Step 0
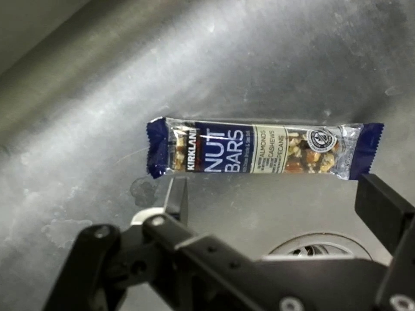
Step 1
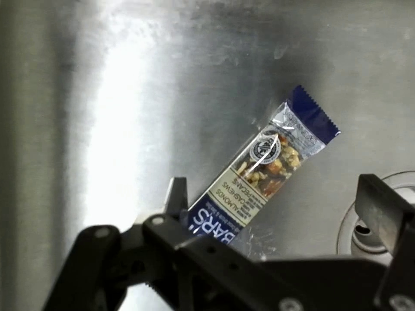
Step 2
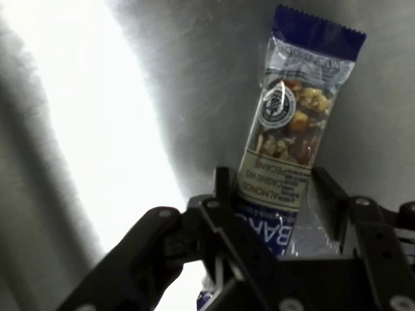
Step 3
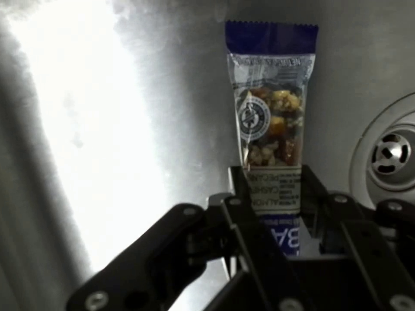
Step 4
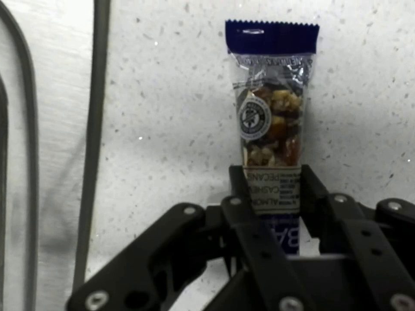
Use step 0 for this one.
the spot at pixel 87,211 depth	23.9 centimeters
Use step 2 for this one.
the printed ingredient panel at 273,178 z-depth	14.7 centimeters
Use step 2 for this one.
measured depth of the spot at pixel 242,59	15.7 centimeters
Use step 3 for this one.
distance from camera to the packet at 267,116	14.7 centimeters
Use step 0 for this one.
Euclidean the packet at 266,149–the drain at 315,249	11.7 centimeters
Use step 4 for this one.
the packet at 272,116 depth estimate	14.6 centimeters
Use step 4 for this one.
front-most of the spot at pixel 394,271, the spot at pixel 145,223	the spot at pixel 394,271
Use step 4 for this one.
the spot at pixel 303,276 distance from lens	8.8 centimeters
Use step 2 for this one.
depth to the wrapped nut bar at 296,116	14.2 centimeters
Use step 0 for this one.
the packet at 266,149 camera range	21.2 centimeters
